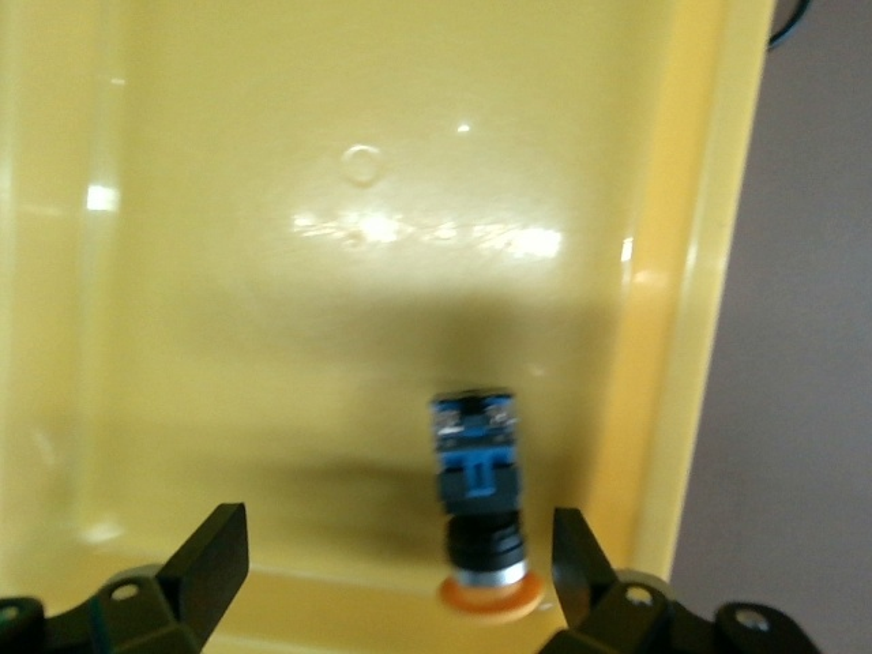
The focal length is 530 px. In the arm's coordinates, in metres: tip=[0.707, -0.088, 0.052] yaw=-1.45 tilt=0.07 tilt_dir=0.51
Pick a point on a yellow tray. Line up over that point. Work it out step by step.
Yellow tray: pixel (292, 221)
Going straight down, the gripper lands at: (415, 468)
Gap right in the image ≈ -0.047 m
Gap up in the image ≈ 0.100 m
Image right, in the arm's axes = (cos(yaw), sin(yaw)) = (cos(-1.45), sin(-1.45)) = (0.121, -0.993)
Image up, in the arm's axes = (-sin(yaw), cos(yaw)) = (0.993, 0.121)
Move = gap right * image right + gap up * image up = -0.047 * (0.121, -0.993) + 0.100 * (0.993, 0.121) = (0.094, 0.059) m
Target = tip + move = (0.707, -0.088) + (0.094, 0.059) = (0.801, -0.029) m
Length of the move = sqrt(0.094^2 + 0.059^2) = 0.111 m
Lined up before moving (within 0.02 m)? 0.111 >= 0.02, so no
